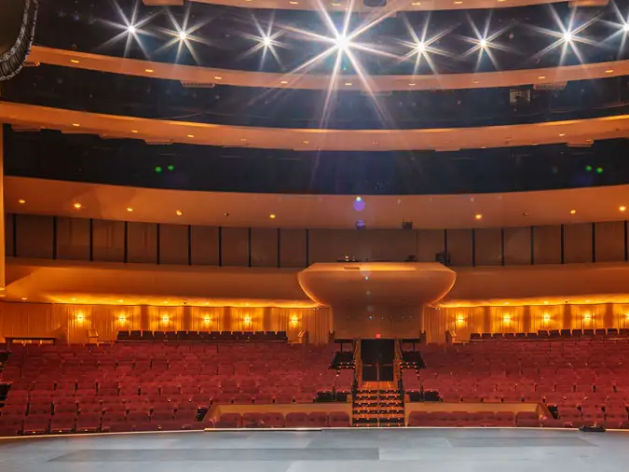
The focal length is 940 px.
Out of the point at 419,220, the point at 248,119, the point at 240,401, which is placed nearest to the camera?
the point at 240,401

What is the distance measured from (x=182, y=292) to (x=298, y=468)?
67.7 ft

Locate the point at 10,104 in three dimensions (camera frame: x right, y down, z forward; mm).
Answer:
(-7552, -3262, 23880)

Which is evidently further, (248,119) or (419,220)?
(419,220)

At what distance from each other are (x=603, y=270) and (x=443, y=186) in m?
5.91

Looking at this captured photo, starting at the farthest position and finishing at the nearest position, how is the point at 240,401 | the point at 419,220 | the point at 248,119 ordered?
1. the point at 419,220
2. the point at 248,119
3. the point at 240,401

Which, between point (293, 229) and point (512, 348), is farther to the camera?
point (293, 229)

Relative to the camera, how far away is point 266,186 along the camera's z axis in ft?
99.7

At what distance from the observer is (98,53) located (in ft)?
78.3

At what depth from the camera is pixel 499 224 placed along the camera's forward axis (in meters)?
32.8

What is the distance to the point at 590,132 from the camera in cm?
2768

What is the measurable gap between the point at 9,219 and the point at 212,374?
8993mm

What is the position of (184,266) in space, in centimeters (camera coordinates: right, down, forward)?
(-439, 102, 3210)

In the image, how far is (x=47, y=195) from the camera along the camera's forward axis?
2804 cm

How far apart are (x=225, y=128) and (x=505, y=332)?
14.0 metres

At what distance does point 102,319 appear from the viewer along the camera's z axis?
1322 inches

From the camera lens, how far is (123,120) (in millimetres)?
26492

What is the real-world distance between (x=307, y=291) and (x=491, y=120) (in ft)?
25.6

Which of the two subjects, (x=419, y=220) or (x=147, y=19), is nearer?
(x=147, y=19)

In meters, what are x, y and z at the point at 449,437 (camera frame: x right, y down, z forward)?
(2.47, 3.66, 17.10)

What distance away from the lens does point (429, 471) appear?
37.1 ft

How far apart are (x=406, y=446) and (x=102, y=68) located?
561 inches

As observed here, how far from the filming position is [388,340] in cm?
3360
